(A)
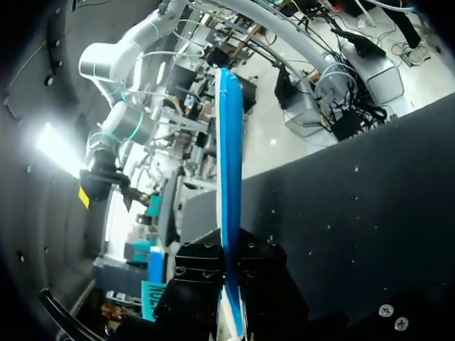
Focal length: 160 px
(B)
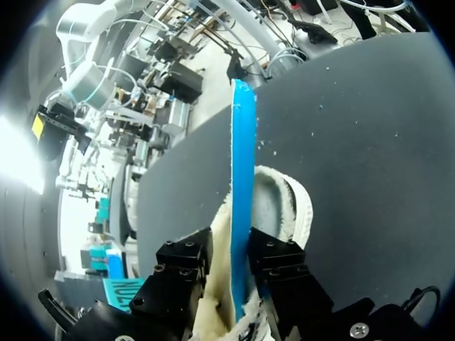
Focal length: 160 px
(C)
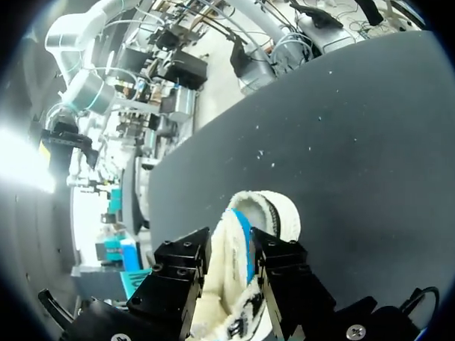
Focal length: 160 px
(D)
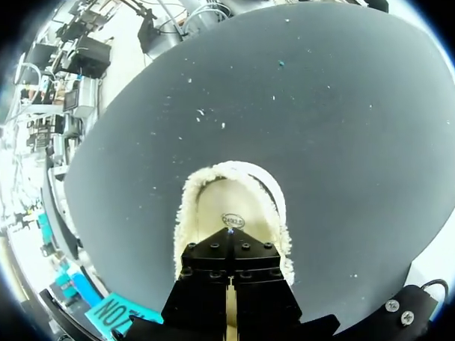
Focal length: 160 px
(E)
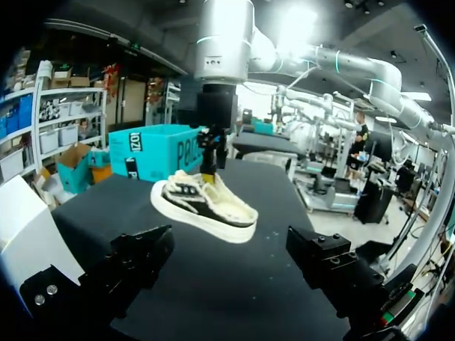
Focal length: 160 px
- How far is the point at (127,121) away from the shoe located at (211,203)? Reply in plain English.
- The vector from the point at (127,121) to the shoe located at (211,203) has a length of 3.63 m.
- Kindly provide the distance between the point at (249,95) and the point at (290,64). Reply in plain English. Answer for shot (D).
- The point at (249,95) and the point at (290,64) sit about 0.05 m from each other.
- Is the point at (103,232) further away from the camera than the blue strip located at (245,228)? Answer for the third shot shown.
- yes
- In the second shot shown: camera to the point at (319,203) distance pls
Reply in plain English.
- The point at (319,203) sits 0.13 m from the camera.
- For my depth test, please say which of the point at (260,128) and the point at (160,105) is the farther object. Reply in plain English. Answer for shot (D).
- Measured from the camera, the farther of the point at (260,128) and the point at (160,105) is the point at (160,105).
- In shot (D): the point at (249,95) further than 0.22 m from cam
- no
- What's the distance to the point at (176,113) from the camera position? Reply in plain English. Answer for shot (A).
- Along the camera's viewing axis, the point at (176,113) is 2.06 m out.
